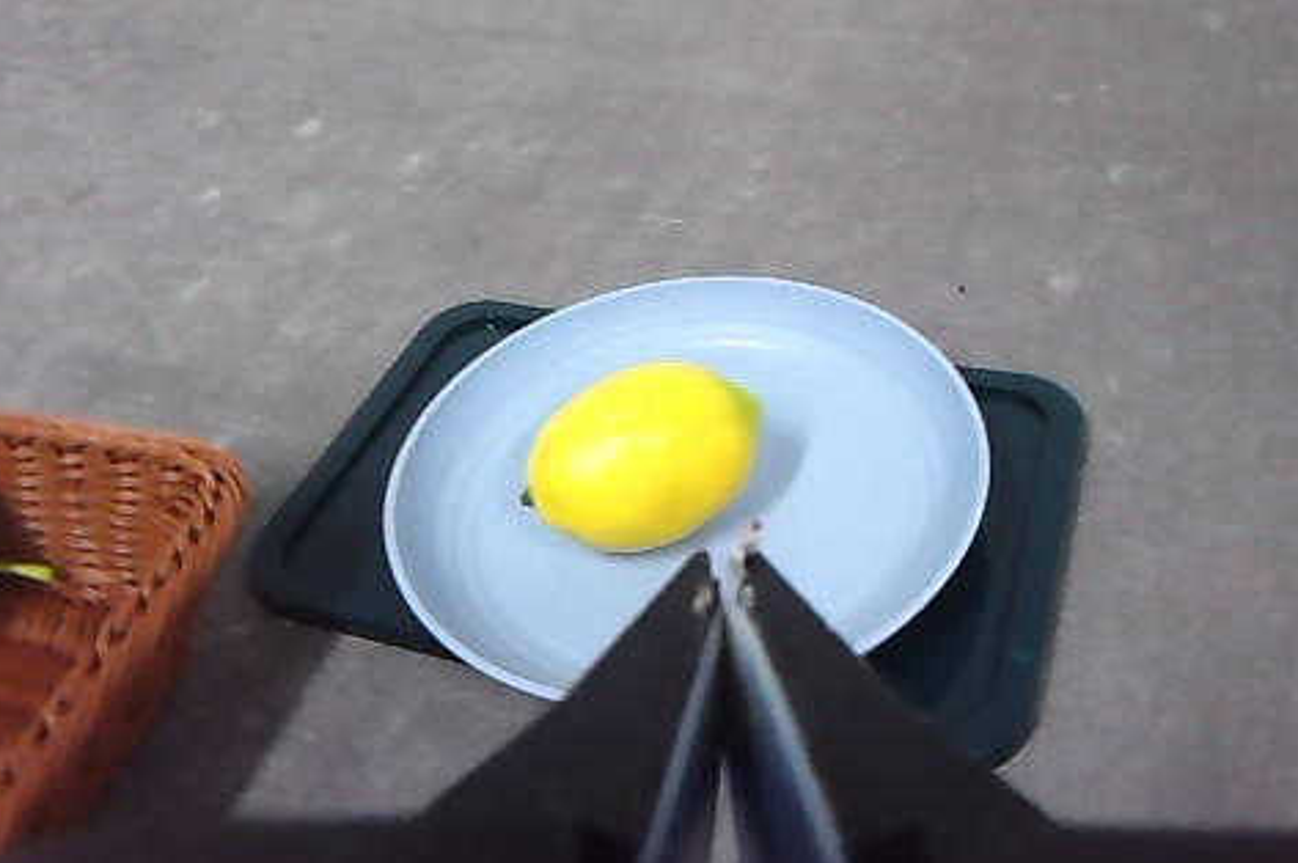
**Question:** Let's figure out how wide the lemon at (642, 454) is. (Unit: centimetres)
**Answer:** 7.0 centimetres.

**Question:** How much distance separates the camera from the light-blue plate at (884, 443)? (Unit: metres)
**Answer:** 0.433 metres.

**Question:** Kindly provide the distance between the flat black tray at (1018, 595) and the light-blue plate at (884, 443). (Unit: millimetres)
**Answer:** 72 millimetres.

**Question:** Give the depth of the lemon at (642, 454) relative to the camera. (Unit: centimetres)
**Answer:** 38.0 centimetres.

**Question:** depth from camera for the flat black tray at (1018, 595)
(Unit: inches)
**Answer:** 15.3 inches.

